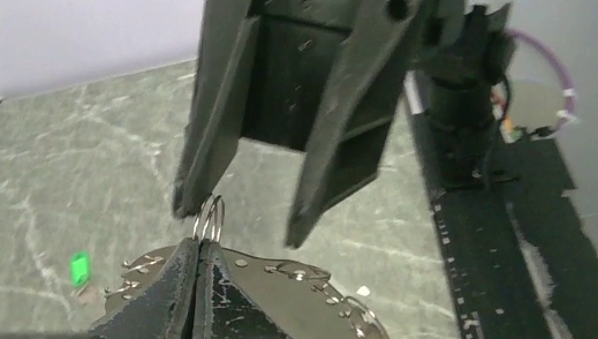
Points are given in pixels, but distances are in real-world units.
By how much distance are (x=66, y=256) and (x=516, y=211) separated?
0.483 m

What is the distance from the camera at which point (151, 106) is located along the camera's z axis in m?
0.718

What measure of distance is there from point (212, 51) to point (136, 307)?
91mm

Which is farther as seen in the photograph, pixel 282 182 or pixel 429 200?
pixel 282 182

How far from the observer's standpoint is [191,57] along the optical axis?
83.4cm

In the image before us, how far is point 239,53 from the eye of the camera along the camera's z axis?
0.157 m

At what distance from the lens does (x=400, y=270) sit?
0.473 meters

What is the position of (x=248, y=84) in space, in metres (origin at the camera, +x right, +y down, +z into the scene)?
(-0.021, -0.034, 0.199)

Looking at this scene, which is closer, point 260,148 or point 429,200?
point 429,200

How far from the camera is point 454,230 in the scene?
1.607 ft

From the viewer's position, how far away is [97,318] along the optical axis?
19.40 inches

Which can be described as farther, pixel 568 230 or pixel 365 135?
pixel 568 230

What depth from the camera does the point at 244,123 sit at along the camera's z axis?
0.208m

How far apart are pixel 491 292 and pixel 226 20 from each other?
1.221 ft

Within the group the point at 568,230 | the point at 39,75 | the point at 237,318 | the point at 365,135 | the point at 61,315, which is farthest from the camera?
the point at 39,75

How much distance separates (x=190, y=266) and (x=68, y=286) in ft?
1.607

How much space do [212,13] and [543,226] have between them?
409 mm

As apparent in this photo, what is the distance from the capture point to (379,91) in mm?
185

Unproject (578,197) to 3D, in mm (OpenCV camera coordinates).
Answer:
(249, 26, 487)

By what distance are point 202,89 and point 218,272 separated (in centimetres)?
6.3

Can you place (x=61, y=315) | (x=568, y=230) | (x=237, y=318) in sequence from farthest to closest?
1. (x=61, y=315)
2. (x=568, y=230)
3. (x=237, y=318)

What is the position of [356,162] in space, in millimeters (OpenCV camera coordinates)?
(20, -3, 189)

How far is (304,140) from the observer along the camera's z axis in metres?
0.207
